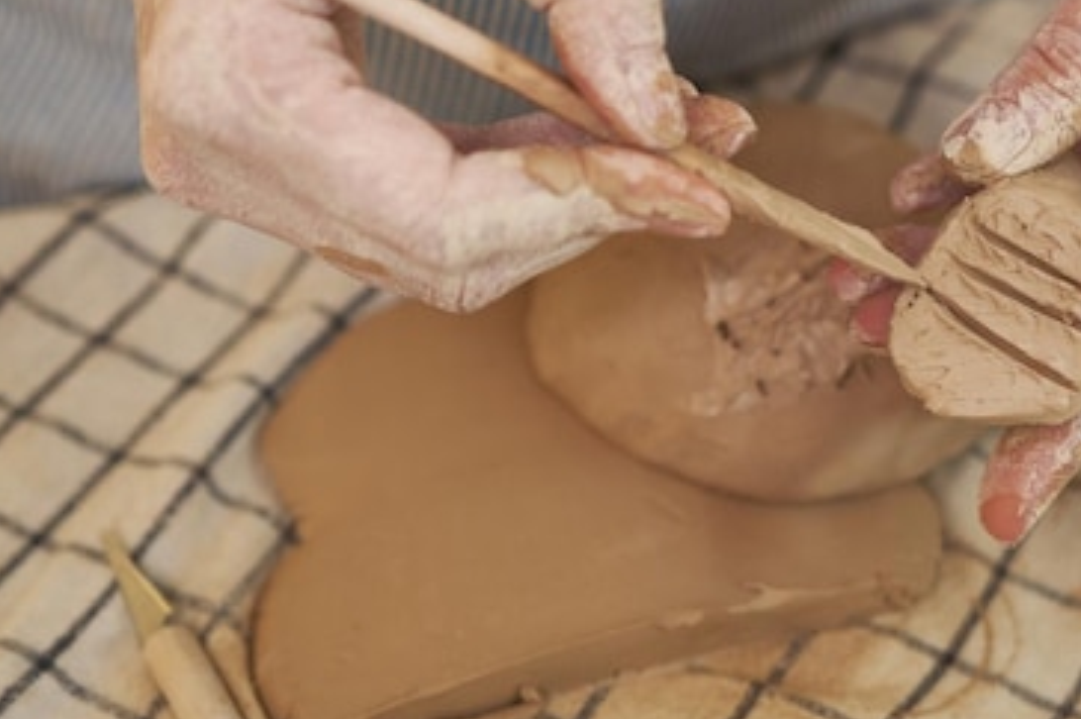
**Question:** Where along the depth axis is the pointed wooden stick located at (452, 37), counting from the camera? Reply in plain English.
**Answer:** The camera is separated from the pointed wooden stick located at (452, 37) by 57.2 centimetres.

